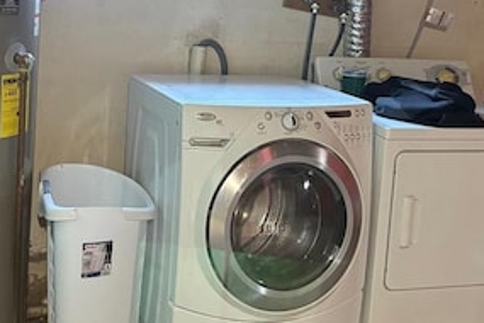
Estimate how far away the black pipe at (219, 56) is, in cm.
290.8
